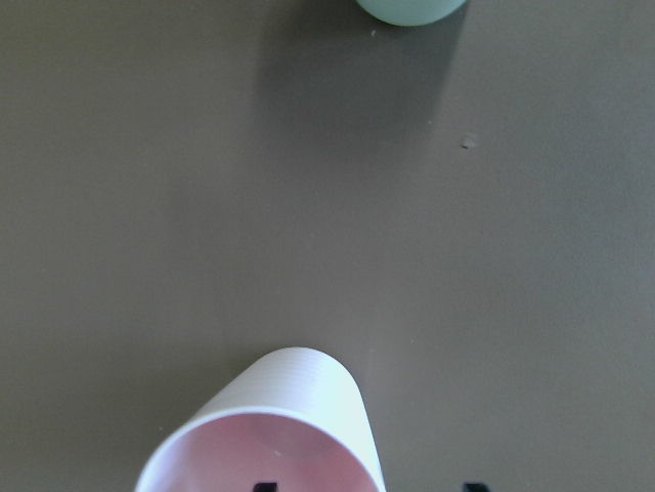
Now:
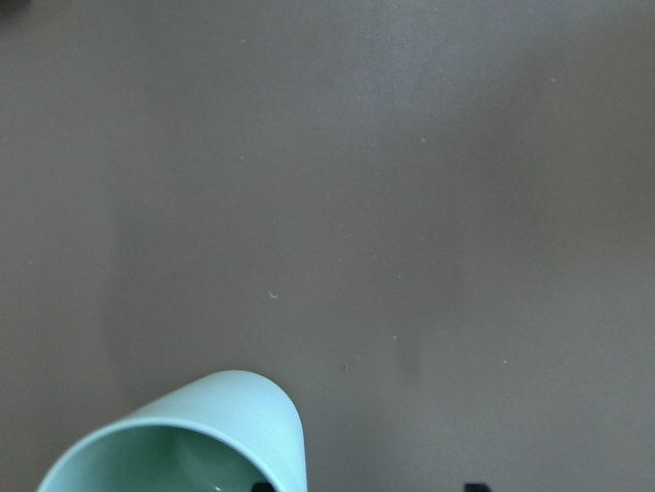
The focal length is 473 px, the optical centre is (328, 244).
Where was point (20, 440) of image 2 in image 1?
out of view
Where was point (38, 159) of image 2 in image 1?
out of view
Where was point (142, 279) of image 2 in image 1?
out of view
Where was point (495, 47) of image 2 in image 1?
out of view
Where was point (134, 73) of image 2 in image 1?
out of view
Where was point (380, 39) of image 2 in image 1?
out of view
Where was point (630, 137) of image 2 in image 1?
out of view
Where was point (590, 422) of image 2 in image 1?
out of view
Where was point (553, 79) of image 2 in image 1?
out of view
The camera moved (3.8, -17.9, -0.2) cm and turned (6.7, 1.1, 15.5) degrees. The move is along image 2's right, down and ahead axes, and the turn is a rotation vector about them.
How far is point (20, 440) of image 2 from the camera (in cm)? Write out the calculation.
In image 1: out of view, so can't triangulate
Depth ≈ 21.1 cm
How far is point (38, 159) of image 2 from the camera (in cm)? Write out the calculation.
In image 1: out of view, so can't triangulate
Depth ≈ 20.8 cm
